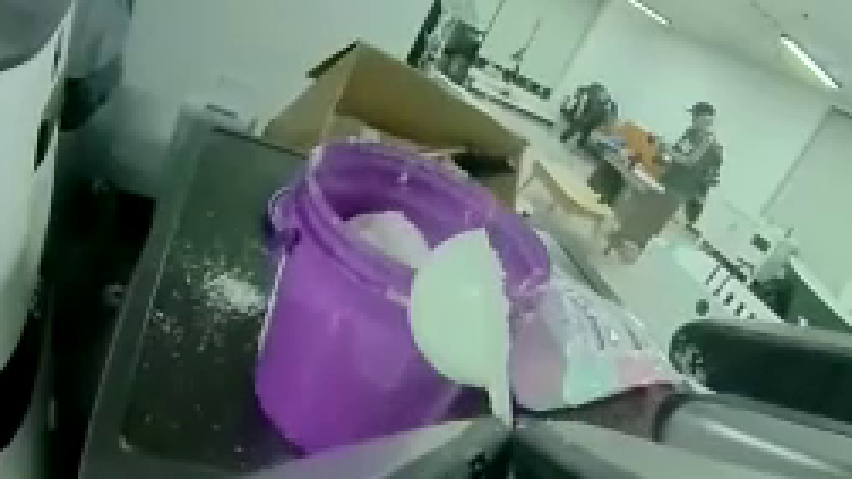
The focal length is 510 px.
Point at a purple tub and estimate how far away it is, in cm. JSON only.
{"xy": [344, 375], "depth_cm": 26.7}
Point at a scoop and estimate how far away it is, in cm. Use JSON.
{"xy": [459, 297], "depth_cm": 14.3}
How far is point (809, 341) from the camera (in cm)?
18.1
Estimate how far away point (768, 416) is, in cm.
13.3
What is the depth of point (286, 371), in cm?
28.4
